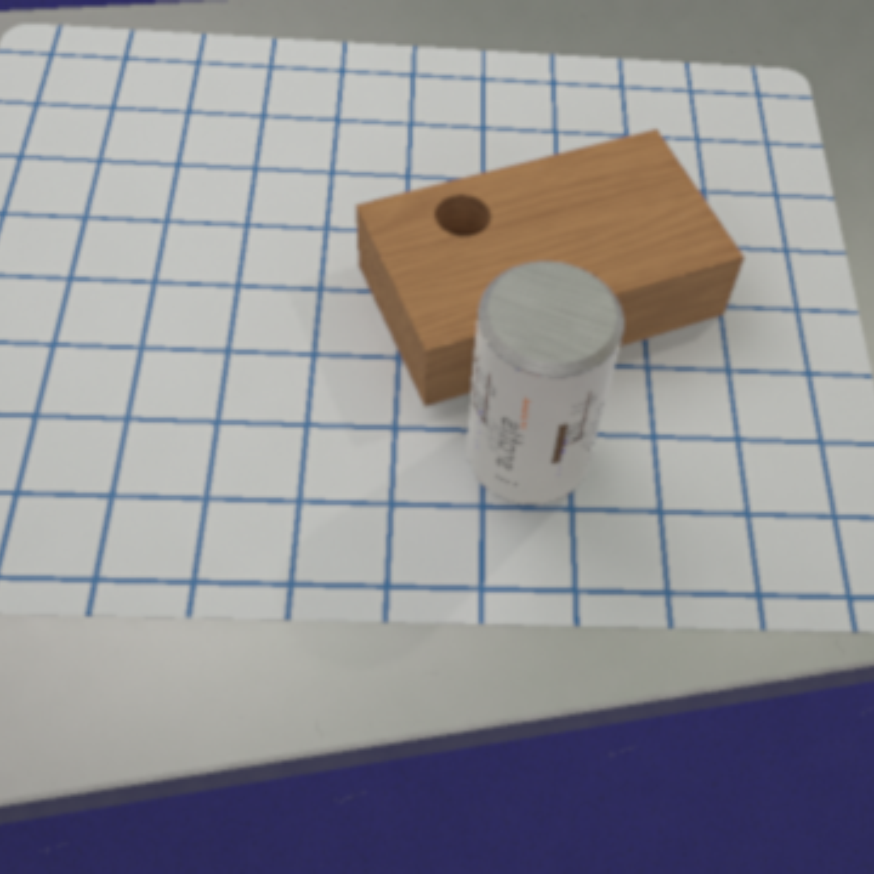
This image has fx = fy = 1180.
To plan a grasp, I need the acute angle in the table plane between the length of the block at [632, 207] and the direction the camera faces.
66°
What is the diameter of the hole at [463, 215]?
31 mm
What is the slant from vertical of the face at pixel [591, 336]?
89°
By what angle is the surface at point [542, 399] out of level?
90°
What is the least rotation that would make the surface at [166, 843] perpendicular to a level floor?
90°
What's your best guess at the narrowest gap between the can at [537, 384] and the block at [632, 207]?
15 mm
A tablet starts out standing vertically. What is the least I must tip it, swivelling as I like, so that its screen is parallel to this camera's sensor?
57°
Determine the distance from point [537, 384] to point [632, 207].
188 mm
